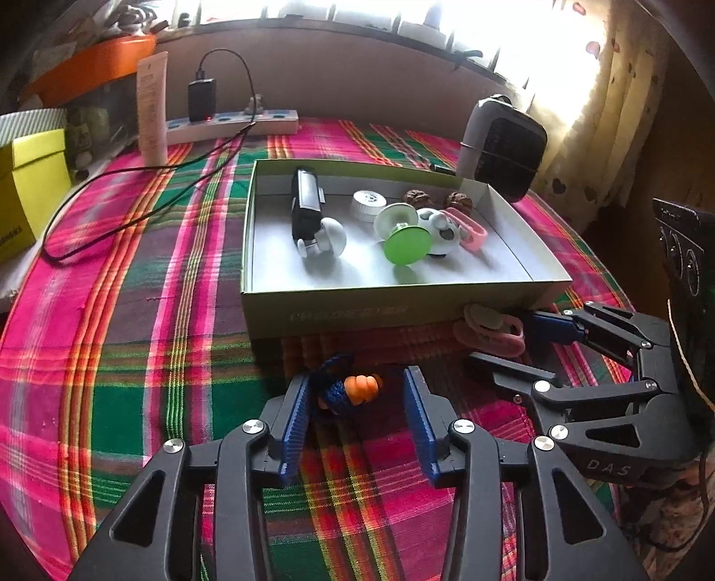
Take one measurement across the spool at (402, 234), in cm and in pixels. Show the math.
Real span ~ 4.3 cm
Edges: (388, 205), (416, 261)
Span in pixels = sqrt((416 - 388)**2 + (261 - 205)**2) = 63 px
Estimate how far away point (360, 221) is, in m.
0.212
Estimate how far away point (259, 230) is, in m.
0.183
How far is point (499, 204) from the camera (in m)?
0.246
